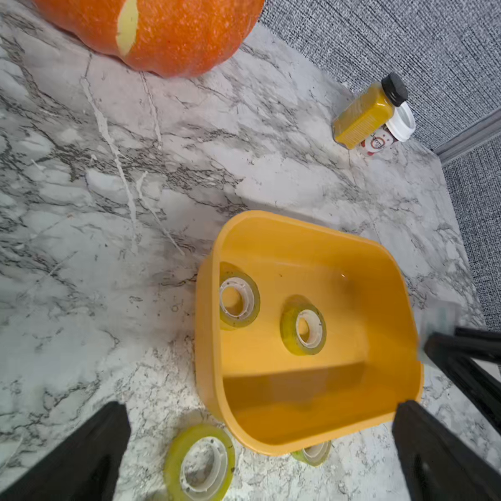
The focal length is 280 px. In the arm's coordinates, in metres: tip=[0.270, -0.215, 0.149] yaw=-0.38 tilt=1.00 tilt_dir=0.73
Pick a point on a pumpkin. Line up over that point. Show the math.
Pumpkin: pixel (168, 37)
Spot straight below the gripper: (146, 394)
Offset right in the image ~ -0.037 m, ignoring height (the point only appears right of the landing spot because of the viewpoint)
Offset up in the image ~ 0.237 m
Image right, in the arm's axes = (cos(yaw), sin(yaw)) = (cos(-0.38), sin(-0.38)) = (0.929, -0.371)
Image up, in the arm's axes = (-sin(yaw), cos(yaw)) = (0.371, 0.929)
Move = offset right * image right + offset up * image up = -0.037 * (0.929, -0.371) + 0.237 * (0.371, 0.929) = (0.054, 0.234) m
Target = tip + move = (0.270, -0.215) + (0.054, 0.234) = (0.324, 0.019) m
Distance to move = sqrt(0.054**2 + 0.234**2) = 0.240 m
Already lined up (within 0.02 m)? 0.240 >= 0.02, so no
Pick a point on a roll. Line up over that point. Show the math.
Roll: pixel (302, 317)
Spot straight below the gripper: (146, 394)
Offset right in the image ~ 0.138 m
Offset up in the image ~ 0.063 m
Image right, in the arm's axes = (cos(yaw), sin(yaw)) = (cos(-0.38), sin(-0.38)) = (0.929, -0.371)
Image up, in the arm's axes = (-sin(yaw), cos(yaw)) = (0.371, 0.929)
Move = offset right * image right + offset up * image up = 0.138 * (0.929, -0.371) + 0.063 * (0.371, 0.929) = (0.152, 0.007) m
Target = tip + move = (0.270, -0.215) + (0.152, 0.007) = (0.422, -0.208) m
Distance to move = sqrt(0.152**2 + 0.007**2) = 0.152 m
Already lined up (within 0.02 m)? 0.152 >= 0.02, so no
